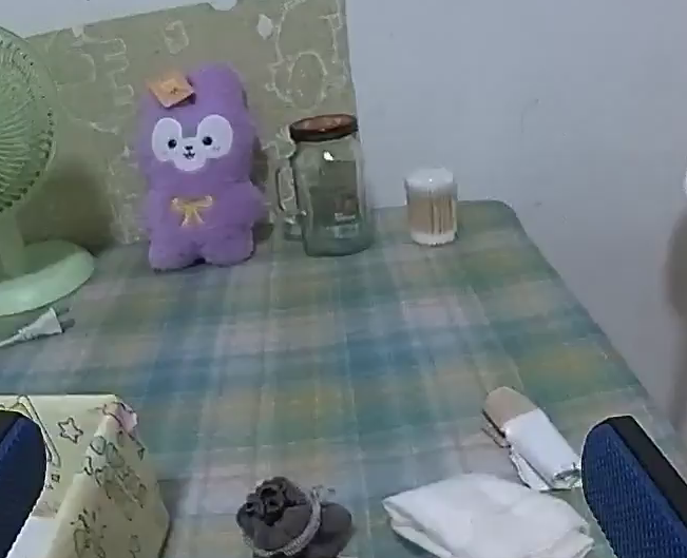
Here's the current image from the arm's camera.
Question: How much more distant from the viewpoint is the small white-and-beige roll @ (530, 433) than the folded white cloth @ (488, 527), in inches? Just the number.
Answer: 3.5

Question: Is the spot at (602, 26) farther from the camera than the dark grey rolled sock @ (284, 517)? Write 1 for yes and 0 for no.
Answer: 1

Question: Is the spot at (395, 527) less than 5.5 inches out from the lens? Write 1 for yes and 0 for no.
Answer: 0

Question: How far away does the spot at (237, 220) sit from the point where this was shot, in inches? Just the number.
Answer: 27.2

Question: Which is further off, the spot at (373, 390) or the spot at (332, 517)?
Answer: spot at (373, 390)

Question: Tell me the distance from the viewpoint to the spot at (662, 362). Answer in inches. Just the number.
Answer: 36.4

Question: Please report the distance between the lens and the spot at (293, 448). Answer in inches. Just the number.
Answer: 16.5

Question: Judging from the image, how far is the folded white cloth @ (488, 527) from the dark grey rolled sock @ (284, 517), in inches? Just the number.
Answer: 3.8

